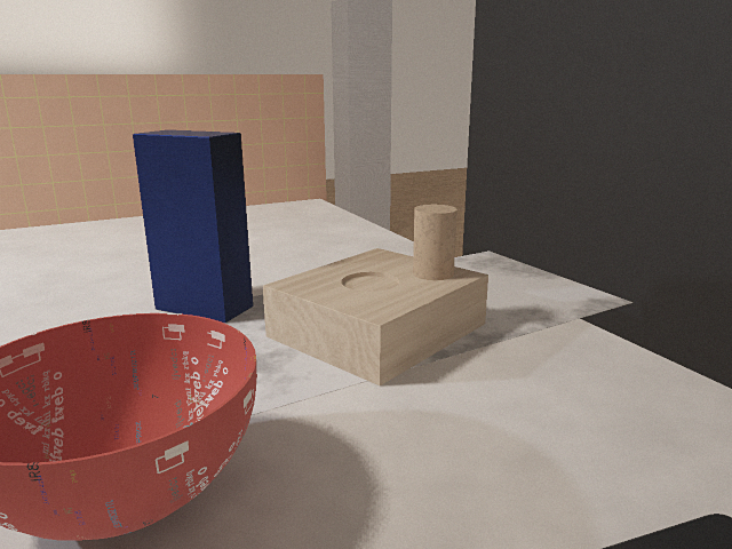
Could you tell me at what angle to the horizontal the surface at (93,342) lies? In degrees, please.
83
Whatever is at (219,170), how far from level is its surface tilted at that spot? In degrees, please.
90
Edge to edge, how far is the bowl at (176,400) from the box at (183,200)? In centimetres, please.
15.0
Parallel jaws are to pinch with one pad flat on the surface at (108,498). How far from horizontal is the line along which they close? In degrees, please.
12
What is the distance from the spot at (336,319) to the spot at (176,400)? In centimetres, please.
12.7
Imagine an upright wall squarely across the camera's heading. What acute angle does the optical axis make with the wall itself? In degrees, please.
71
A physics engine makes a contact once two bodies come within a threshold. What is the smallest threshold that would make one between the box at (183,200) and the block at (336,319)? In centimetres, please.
4.9
